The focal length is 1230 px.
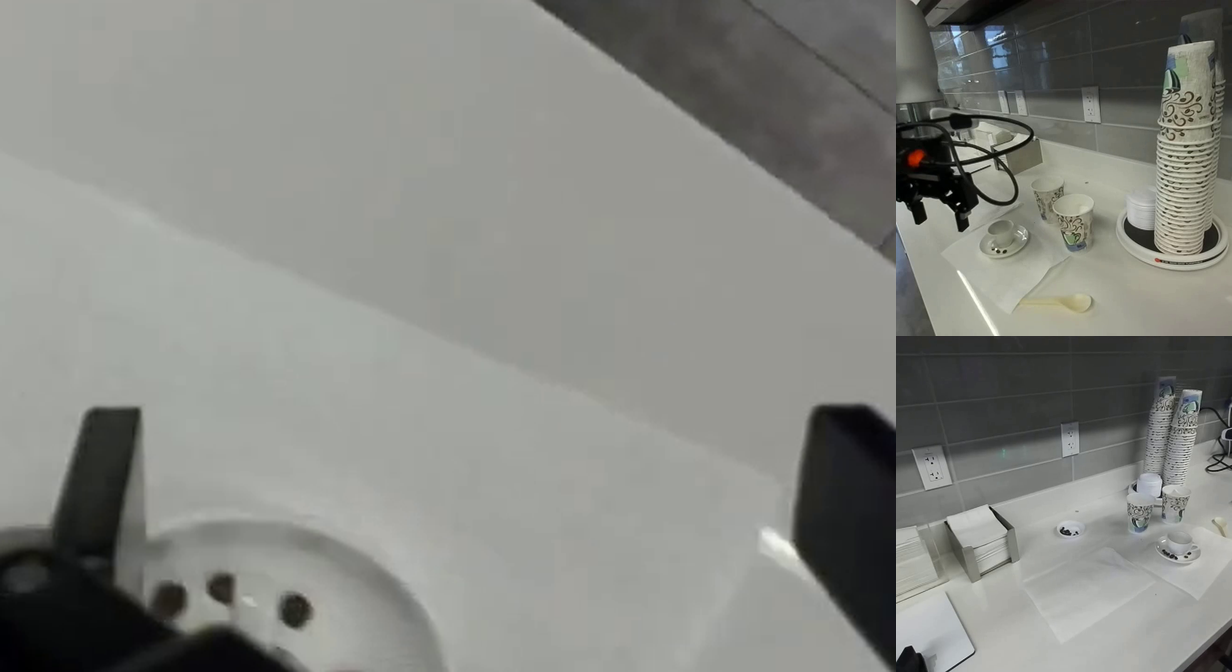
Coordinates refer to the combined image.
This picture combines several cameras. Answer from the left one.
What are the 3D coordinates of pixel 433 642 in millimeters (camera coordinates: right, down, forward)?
(-5, 83, 339)

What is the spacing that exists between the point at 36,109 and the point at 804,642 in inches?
10.32

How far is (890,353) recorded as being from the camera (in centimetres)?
35.1

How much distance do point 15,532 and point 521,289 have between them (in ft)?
0.474

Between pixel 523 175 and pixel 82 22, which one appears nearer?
pixel 82 22

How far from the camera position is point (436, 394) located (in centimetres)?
32.5

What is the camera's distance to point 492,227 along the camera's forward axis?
0.314 metres

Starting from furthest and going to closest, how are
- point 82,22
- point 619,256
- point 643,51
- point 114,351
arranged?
point 643,51, point 619,256, point 114,351, point 82,22

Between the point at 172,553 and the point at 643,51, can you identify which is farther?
the point at 643,51

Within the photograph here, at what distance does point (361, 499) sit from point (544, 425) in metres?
0.052

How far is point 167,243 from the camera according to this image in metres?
0.295

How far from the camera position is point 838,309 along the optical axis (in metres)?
0.343

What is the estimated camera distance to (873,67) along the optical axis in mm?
1210

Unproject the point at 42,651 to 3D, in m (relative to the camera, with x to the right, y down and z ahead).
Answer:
(-0.034, 0.027, 0.101)

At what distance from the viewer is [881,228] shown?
1260 millimetres

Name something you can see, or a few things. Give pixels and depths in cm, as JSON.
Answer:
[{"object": "plate", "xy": [397, 619], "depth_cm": 33.6}]

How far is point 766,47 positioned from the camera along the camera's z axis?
118.1cm

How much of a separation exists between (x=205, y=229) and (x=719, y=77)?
3.142ft
